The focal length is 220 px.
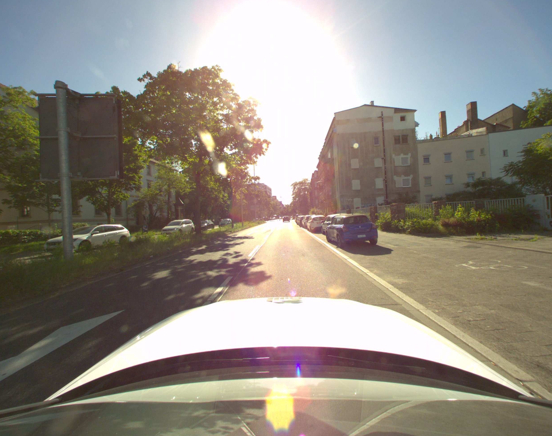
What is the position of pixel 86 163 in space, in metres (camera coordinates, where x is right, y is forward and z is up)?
(-6.08, 7.13, 1.74)

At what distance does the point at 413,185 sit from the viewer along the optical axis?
118 ft

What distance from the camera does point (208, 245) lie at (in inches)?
464

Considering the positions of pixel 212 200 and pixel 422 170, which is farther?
pixel 212 200

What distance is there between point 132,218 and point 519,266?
146ft

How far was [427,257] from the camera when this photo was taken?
6.57m

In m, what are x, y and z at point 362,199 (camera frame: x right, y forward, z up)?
(14.79, 36.77, 3.20)

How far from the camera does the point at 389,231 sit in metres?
14.0

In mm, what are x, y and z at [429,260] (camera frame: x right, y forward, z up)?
(4490, 6243, -1212)

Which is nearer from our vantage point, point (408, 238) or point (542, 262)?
point (542, 262)

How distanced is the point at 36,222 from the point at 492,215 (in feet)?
137

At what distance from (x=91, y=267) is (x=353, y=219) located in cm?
941

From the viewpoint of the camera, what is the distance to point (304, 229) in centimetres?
2266

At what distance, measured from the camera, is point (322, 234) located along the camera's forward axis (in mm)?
15728

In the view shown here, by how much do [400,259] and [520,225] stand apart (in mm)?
8822

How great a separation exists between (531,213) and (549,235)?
2.75 metres

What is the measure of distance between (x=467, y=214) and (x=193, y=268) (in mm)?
14737

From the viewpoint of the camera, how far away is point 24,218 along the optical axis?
26235mm

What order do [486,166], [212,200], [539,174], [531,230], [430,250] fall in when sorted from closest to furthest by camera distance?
[430,250]
[531,230]
[539,174]
[486,166]
[212,200]

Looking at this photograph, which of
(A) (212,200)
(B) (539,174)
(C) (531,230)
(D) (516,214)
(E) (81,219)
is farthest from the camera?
(A) (212,200)

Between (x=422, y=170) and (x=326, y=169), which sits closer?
(x=422, y=170)

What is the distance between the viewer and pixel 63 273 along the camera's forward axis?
529cm

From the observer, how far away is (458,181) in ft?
113
